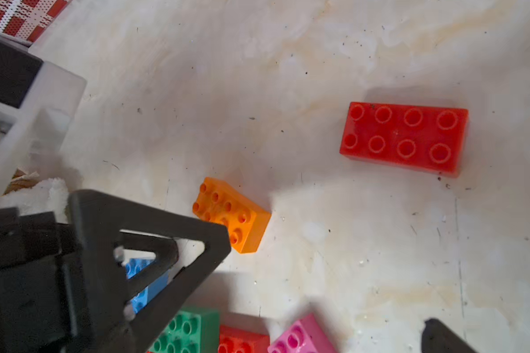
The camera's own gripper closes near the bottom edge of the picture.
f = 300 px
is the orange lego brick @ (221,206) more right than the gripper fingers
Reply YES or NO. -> NO.
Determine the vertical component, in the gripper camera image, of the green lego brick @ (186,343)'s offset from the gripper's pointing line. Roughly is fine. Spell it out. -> Down: eleven centimetres.
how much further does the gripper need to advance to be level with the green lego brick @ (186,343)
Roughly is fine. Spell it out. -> Eight centimetres.
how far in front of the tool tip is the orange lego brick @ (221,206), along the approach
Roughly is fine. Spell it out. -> Fourteen centimetres.
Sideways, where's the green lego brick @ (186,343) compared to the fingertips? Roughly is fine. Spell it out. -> Left: six centimetres.
